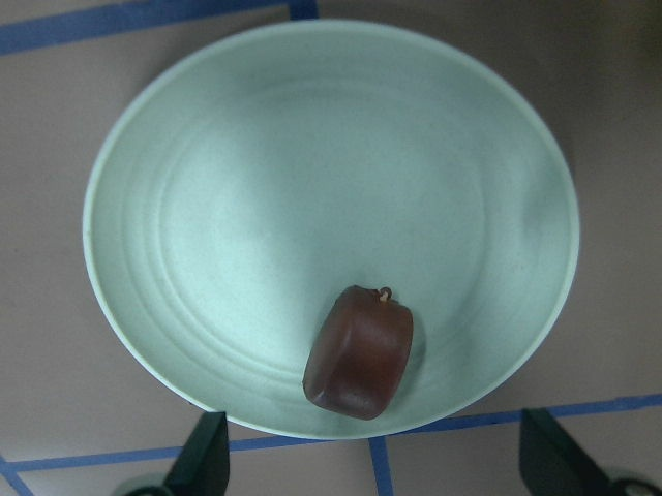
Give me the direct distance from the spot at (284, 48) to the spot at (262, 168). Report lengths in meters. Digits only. 0.054
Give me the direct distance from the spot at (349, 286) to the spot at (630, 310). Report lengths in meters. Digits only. 0.142
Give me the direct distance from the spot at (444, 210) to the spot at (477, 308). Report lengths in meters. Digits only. 0.054
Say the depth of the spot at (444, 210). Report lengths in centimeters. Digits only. 20.7
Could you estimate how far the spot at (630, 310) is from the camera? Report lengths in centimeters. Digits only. 23.7
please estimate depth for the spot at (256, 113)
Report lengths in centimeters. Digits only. 18.4
